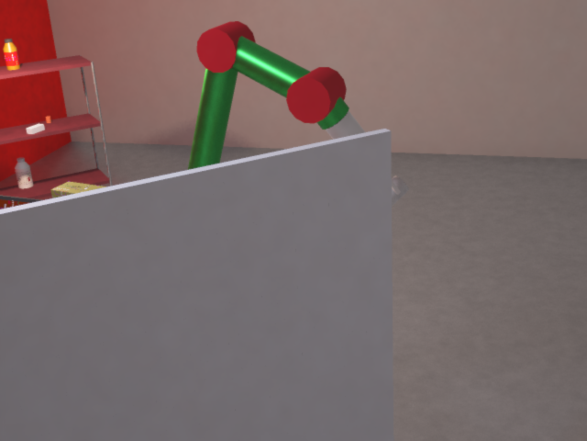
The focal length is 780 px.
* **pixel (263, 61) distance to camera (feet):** 5.9
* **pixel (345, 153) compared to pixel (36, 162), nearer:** pixel (345, 153)
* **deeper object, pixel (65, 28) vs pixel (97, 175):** pixel (65, 28)
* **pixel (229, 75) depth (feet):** 6.2
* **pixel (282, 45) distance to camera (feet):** 16.7
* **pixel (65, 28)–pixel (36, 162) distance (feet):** 3.2
